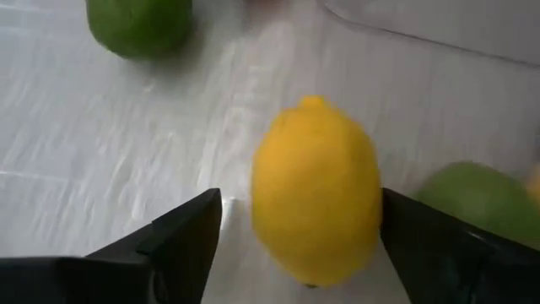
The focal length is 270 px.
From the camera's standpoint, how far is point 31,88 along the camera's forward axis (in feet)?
0.489

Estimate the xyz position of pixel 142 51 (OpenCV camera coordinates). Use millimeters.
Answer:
(-62, -49, 130)

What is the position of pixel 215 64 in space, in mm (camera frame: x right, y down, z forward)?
(-31, -50, 150)

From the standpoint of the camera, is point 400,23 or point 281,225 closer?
point 281,225

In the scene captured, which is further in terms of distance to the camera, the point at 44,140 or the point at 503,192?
the point at 44,140

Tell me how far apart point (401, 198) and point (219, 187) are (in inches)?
3.18

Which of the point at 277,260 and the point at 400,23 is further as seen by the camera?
the point at 400,23

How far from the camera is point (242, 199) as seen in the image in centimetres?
13.2

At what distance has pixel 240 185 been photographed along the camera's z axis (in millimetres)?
134

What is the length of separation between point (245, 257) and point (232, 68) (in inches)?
3.86

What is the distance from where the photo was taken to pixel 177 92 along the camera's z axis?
147 millimetres

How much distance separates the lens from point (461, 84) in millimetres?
145

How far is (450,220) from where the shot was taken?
0.075m

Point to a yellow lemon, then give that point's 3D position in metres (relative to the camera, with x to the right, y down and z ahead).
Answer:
(316, 190), at (0.013, 0.011, 0.083)

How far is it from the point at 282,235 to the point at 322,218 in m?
0.014

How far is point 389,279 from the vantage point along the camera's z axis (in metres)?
0.121

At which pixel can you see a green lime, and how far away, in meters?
[138,24], 0.122 meters

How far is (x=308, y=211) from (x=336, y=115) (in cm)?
3.5

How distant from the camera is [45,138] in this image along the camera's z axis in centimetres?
14.2
